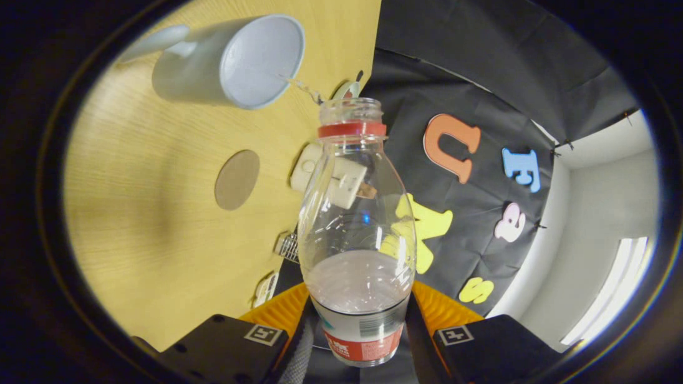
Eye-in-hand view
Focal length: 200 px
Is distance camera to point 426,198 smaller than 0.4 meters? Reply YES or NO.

NO

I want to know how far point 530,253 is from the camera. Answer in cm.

92.2 centimeters from the camera.

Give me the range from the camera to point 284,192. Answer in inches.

It's about 19.7 inches away.

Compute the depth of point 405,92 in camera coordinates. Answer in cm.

Roughly 80.1 centimeters.

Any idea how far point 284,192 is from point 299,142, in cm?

roughly 14.7 centimeters

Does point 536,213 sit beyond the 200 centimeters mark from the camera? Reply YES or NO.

NO

